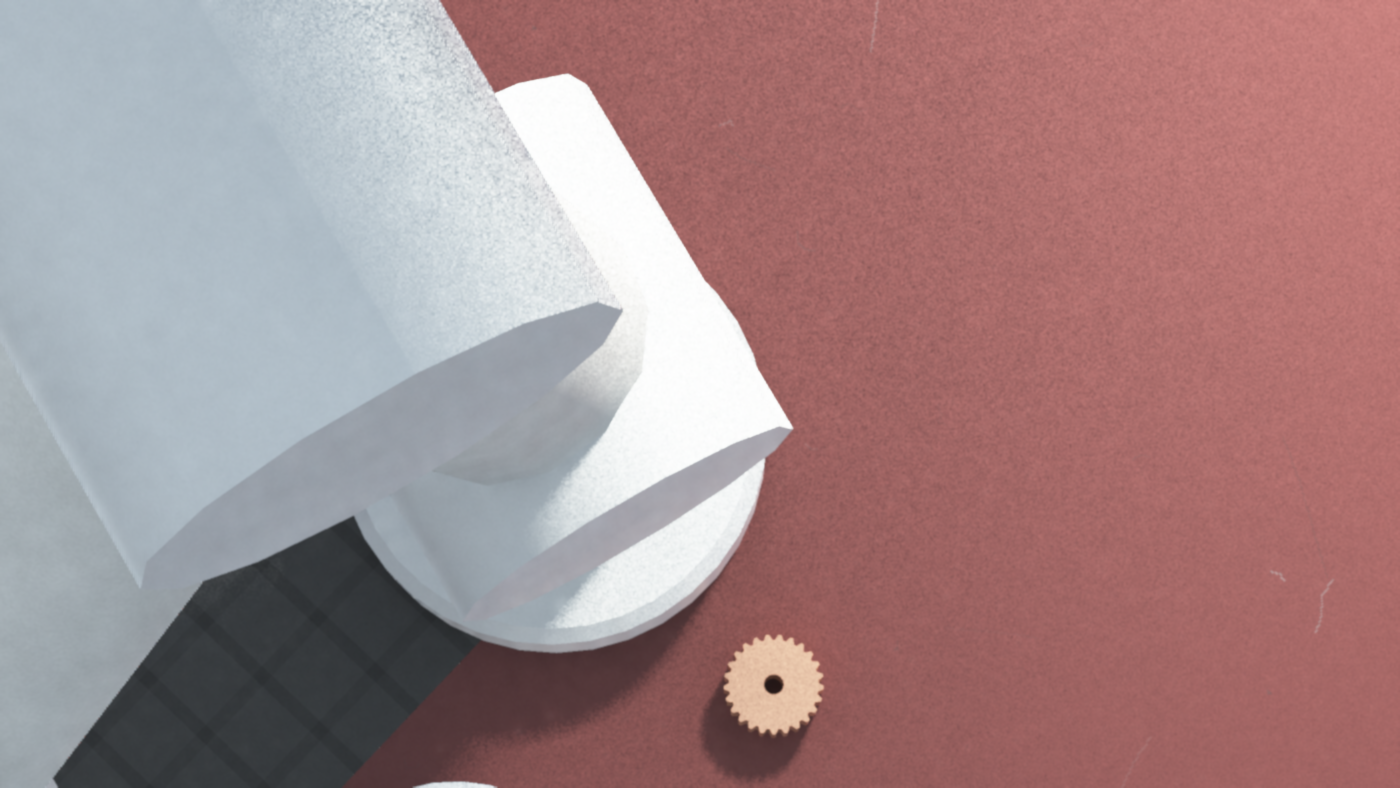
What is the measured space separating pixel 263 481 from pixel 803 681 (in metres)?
0.457

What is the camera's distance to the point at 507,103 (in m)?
0.836

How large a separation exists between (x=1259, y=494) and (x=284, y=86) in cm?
52.5

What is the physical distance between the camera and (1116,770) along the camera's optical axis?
1012 millimetres

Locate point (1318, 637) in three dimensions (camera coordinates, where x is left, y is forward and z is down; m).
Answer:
(-0.176, 1.017, 0.069)

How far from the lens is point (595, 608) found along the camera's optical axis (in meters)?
0.985

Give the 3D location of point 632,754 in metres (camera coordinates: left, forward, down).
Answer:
(0.019, 1.014, 0.102)

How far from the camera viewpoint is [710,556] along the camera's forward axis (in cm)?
98.8

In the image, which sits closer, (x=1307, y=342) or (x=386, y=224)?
(x=386, y=224)

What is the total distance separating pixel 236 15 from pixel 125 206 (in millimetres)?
35

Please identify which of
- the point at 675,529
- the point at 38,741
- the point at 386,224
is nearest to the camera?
the point at 386,224

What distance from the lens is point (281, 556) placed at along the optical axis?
102.3 cm

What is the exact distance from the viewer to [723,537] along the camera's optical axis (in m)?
0.989

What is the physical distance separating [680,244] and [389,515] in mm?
163

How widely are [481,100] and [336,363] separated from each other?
0.060m

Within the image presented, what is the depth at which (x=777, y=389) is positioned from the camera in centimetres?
103.0

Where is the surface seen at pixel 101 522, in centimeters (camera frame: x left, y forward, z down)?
(10.2, 60.8, 2.2)

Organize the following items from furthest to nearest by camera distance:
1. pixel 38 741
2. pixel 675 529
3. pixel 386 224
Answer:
pixel 675 529, pixel 38 741, pixel 386 224

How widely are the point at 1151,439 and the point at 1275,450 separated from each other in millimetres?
36

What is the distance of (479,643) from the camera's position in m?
1.019

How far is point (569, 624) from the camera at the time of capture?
0.984m
